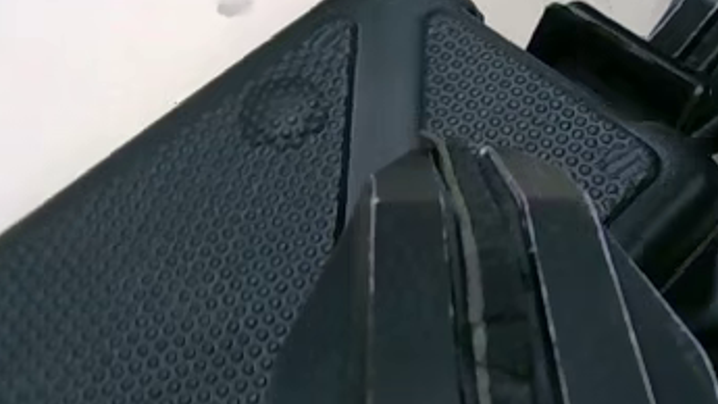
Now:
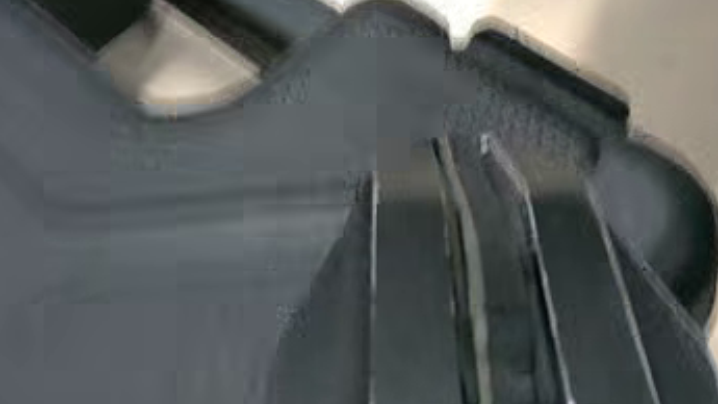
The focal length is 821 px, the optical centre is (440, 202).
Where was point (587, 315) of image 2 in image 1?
on the gripper
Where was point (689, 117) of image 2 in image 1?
out of view
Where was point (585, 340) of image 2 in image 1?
on the gripper
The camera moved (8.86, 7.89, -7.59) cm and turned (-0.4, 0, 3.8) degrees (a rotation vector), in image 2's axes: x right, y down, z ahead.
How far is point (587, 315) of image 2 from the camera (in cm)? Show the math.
Same point in image 1: it moves with the camera, so can't triangulate
Depth by eye ≈ 6.2 cm
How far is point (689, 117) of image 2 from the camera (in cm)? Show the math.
Same point in image 1: out of view, so can't triangulate
Depth by eye ≈ 20.1 cm
